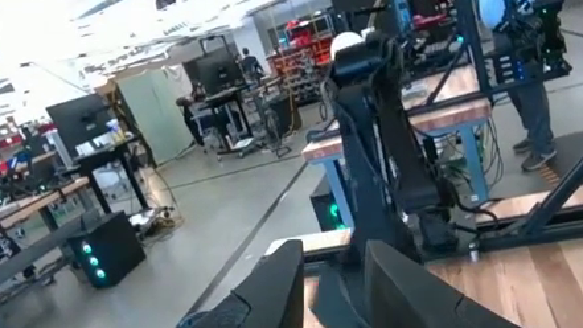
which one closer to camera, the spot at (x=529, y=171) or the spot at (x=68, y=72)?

The spot at (x=529, y=171)

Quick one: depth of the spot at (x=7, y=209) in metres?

3.6 m

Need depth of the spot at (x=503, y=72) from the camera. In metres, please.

2.0 m

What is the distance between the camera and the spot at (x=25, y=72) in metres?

5.3 m

